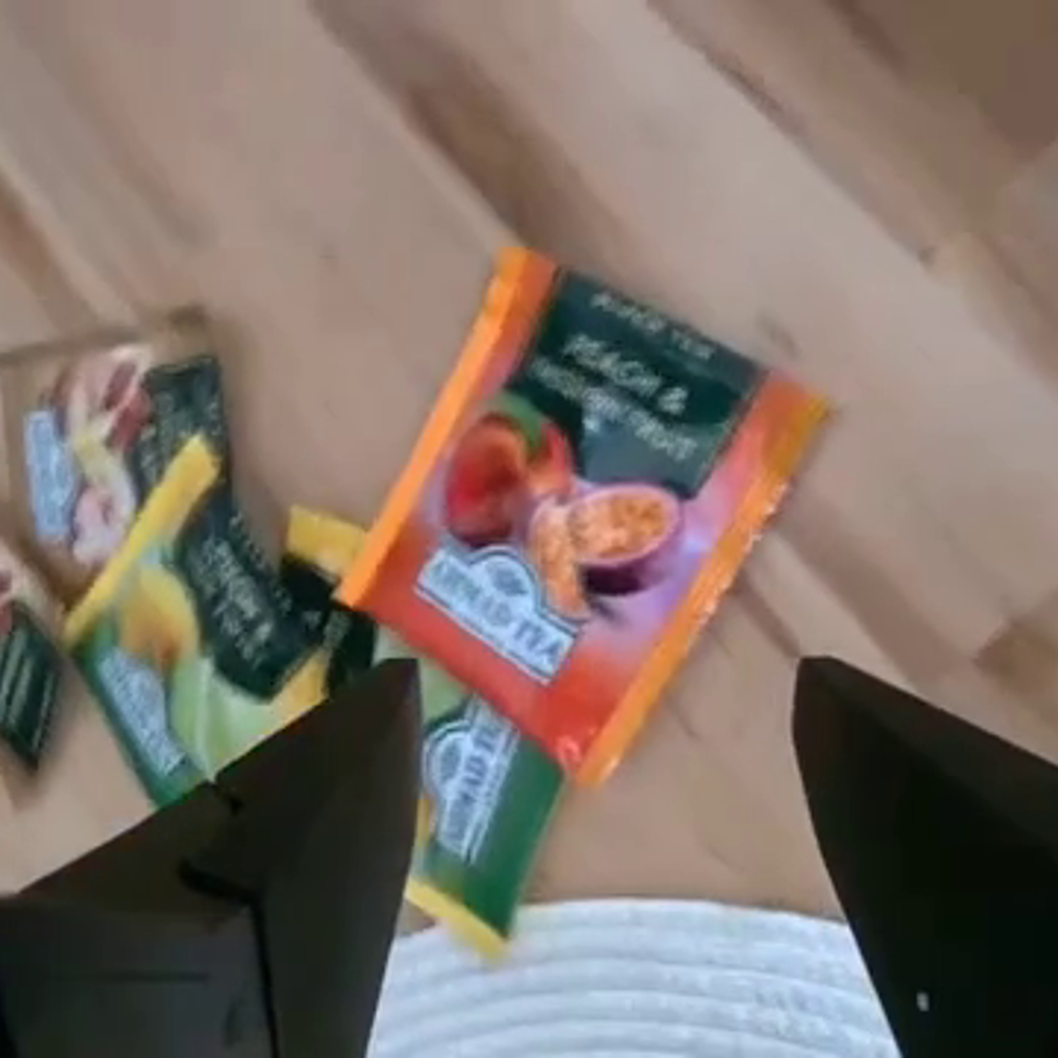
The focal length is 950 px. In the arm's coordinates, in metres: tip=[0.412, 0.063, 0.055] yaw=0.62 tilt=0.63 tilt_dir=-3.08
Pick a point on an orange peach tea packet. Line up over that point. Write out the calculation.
Orange peach tea packet: at (583, 501)
Spot straight below the gripper: (781, 626)
Offset right in the picture ≈ -0.032 m
Offset up in the picture ≈ 0.020 m
Picture right, in the arm's axes = (cos(yaw), sin(yaw)) = (cos(0.62), sin(0.62)) = (0.814, 0.581)
Picture up, in the arm's axes = (-sin(yaw), cos(yaw)) = (-0.581, 0.814)
Move = offset right × picture right + offset up × picture up = -0.032 × (0.814, 0.581) + 0.020 × (-0.581, 0.814) = (-0.038, -0.002) m
New position = tip + move = (0.412, 0.063) + (-0.038, -0.002) = (0.374, 0.061) m
Distance to move = √((-0.038)² + (-0.002)²) = 0.038 m
Already lined up (within 0.02 m)? 0.038 ≥ 0.02, so no
